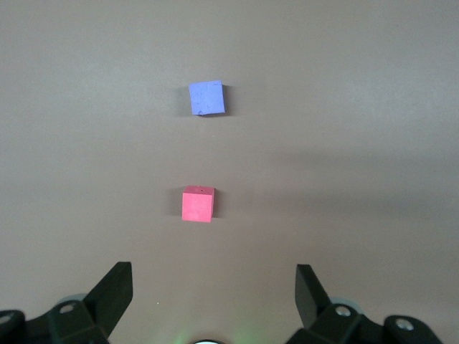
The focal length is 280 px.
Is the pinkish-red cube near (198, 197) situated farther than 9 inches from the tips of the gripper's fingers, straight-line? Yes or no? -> yes
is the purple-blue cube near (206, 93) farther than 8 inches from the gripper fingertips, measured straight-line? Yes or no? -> yes
